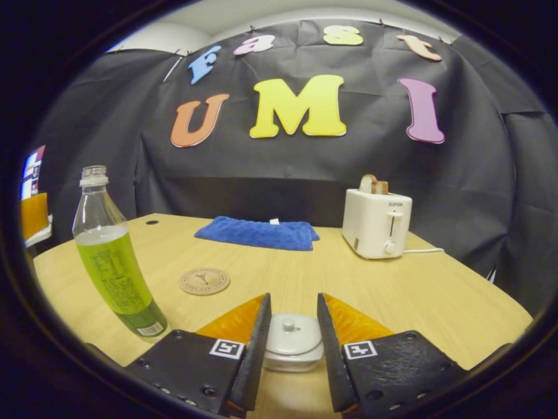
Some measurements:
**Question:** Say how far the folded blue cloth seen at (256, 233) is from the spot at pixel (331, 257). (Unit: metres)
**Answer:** 0.229

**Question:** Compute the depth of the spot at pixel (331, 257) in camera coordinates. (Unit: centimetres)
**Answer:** 41.4

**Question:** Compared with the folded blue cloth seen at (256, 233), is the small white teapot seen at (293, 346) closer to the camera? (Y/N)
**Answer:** Y

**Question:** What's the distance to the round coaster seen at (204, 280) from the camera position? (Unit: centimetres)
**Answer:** 28.2

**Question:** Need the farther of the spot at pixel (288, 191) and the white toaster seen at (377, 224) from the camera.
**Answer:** spot at pixel (288, 191)

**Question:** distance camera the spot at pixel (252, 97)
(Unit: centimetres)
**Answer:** 71.5

